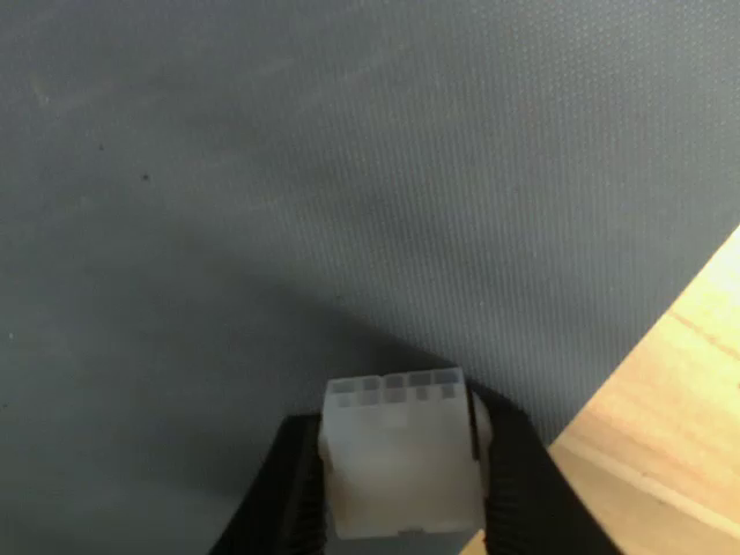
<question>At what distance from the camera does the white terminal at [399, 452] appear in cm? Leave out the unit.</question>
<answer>10.9</answer>
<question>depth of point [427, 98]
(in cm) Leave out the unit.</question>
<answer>10.1</answer>
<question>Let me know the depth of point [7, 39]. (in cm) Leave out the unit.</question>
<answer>9.9</answer>
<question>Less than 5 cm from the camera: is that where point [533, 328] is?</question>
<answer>No.</answer>
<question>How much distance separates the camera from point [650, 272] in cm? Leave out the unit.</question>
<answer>11.0</answer>
